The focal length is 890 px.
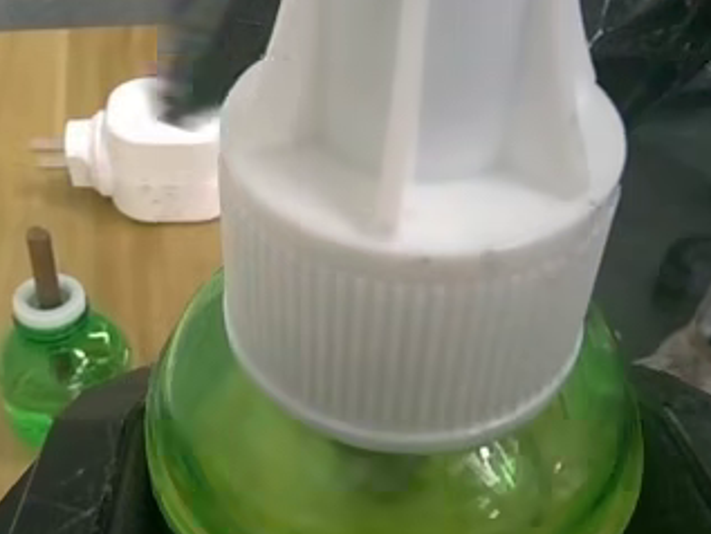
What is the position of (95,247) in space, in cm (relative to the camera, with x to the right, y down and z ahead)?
(-10.3, -0.7, 34.2)

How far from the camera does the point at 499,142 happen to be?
2.24 inches

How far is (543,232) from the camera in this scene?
0.055 metres

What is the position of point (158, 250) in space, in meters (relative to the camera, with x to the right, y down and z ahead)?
(-0.078, -0.006, 0.344)

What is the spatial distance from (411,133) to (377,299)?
0.034ft

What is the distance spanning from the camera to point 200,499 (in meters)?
0.067

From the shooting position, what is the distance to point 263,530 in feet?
0.211

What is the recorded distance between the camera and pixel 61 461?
0.068m

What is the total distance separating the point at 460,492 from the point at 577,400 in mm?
13

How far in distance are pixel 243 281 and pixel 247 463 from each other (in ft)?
0.046

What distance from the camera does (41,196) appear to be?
0.365 m

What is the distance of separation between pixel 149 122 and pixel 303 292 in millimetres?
302

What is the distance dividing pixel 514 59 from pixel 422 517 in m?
0.032

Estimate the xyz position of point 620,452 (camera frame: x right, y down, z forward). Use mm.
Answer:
(21, 15, 72)

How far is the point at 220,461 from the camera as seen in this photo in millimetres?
66

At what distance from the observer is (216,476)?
2.61 inches

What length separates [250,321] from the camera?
0.204 ft
